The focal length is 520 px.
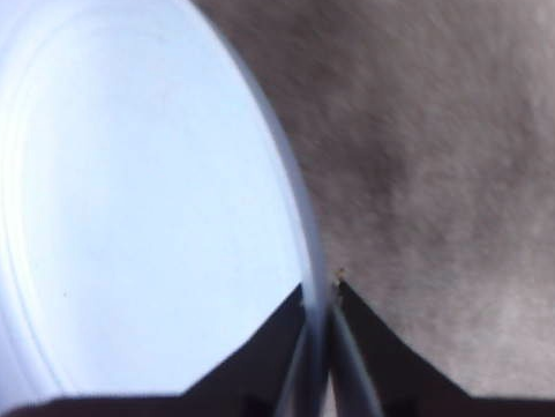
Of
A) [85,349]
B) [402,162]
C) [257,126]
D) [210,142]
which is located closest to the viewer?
[257,126]

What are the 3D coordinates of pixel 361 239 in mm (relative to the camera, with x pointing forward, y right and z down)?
(206, 34, 13)

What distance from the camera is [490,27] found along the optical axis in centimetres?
17.4

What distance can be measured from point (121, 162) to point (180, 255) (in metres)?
0.043

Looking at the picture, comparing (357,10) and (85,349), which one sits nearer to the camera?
(357,10)

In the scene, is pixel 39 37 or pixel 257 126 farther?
pixel 39 37

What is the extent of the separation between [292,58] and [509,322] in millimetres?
136

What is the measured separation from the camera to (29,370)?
23.9 centimetres

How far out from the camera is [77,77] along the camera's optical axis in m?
0.199

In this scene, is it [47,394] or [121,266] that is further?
[47,394]

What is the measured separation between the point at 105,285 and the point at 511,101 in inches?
6.66

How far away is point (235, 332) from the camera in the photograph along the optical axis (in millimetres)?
174

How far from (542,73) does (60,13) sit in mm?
166

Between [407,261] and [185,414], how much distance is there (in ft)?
0.491

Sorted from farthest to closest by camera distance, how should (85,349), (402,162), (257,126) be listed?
(85,349)
(402,162)
(257,126)

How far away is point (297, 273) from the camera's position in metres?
0.150

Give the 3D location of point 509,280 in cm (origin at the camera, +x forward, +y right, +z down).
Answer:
(17.3, 7.9, 2.5)

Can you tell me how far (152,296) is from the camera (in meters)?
0.201

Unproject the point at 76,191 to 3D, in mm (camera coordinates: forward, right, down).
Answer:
(218, -80, -7)

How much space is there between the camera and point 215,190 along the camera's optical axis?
0.171m

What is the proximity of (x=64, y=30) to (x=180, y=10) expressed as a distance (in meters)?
0.064

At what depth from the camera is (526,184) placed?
0.169 metres

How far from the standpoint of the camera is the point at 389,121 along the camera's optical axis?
0.198m
